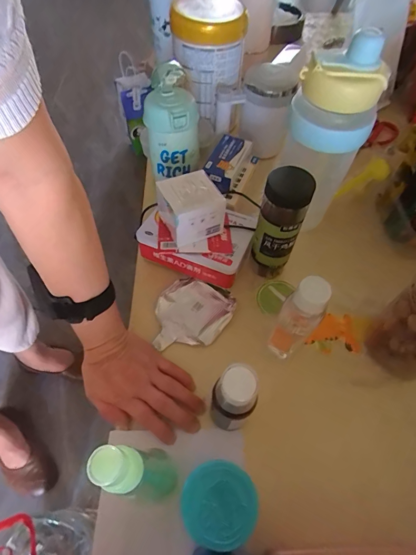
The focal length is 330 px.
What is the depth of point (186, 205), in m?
0.400
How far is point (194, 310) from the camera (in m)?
0.432
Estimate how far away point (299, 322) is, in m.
0.342
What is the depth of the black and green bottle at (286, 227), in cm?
42.3
